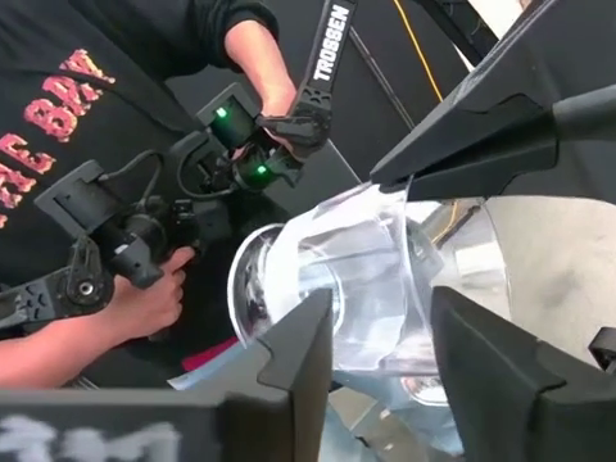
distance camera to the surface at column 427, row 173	122 mm
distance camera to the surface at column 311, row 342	73 mm
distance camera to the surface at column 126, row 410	36 mm
